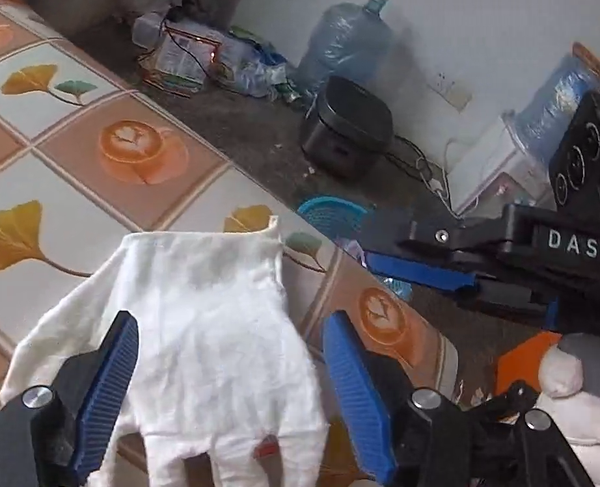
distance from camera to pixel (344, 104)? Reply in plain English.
The distance between the lens and pixel (344, 104) is 108.2 centimetres.
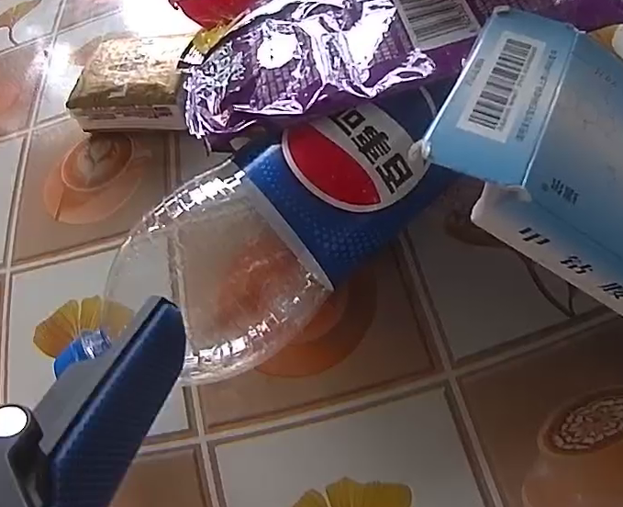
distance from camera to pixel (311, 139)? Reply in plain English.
The distance between the lens and pixel (311, 139) is 18.1 centimetres.
